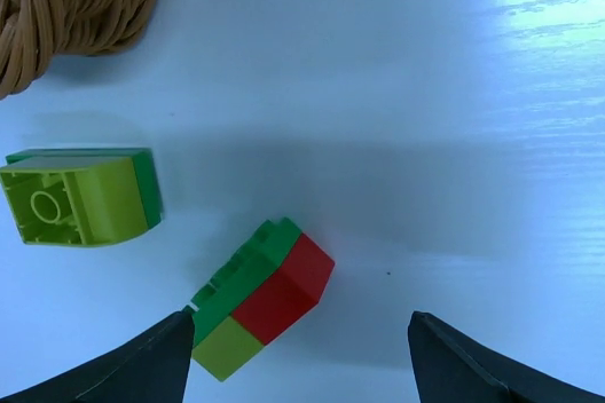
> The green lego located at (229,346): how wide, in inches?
about 0.7 in
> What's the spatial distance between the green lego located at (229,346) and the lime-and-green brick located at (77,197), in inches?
about 3.1 in
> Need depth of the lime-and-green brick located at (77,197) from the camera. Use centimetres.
about 16.5 cm
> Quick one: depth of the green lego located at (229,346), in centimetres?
about 17.6 cm
